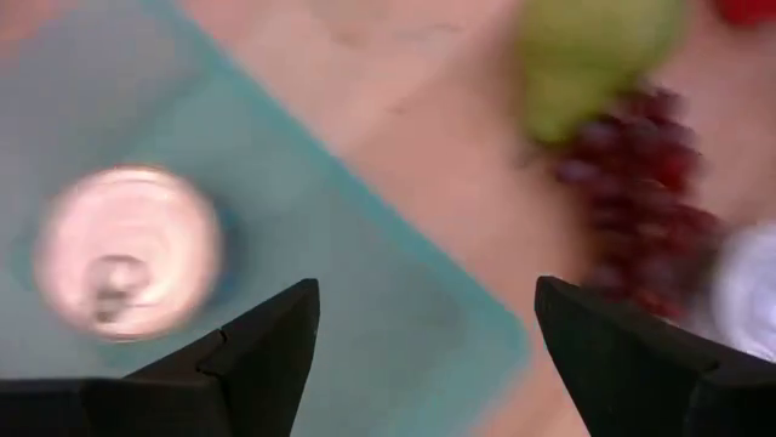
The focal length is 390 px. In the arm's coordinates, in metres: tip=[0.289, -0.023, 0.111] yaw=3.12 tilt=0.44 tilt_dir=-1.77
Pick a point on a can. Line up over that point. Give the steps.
Can: at (127, 254)
Going straight down, the gripper lands at: (391, 271)
Gap right in the picture ~ -0.126 m
Gap up in the picture ~ 0.009 m
Picture right, in the arm's axes = (cos(yaw), sin(yaw)) = (cos(3.12), sin(3.12)) = (-1.000, 0.022)
Picture up, in the arm's axes = (-sin(yaw), cos(yaw)) = (-0.022, -1.000)
Move = gap right * picture right + gap up * picture up = -0.126 * (-1.000, 0.022) + 0.009 * (-0.022, -1.000) = (0.126, -0.012) m
Target = tip + move = (0.289, -0.023) + (0.126, -0.012) = (0.415, -0.035) m
Distance to move = sqrt(0.126**2 + (-0.012)**2) = 0.127 m
Lined up already (within 0.02 m)? 0.127 >= 0.02, so no
